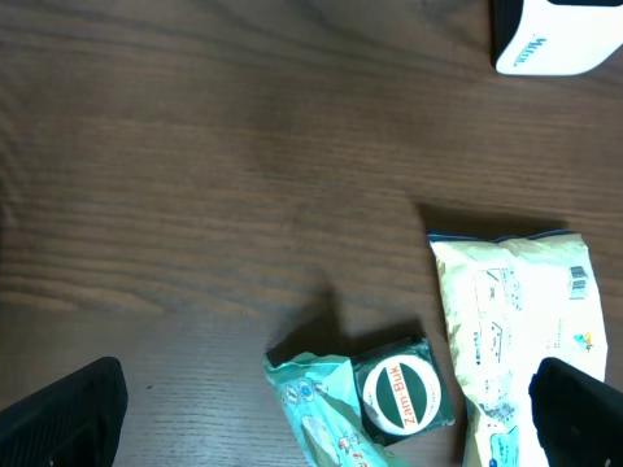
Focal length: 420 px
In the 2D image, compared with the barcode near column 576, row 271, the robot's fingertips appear lower.
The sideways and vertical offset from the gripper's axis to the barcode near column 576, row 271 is 18 centimeters to the right and 8 centimeters down.
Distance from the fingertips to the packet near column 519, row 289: 22 centimeters.
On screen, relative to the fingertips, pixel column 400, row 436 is lower.
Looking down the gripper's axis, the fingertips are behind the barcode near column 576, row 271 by 18 centimeters.
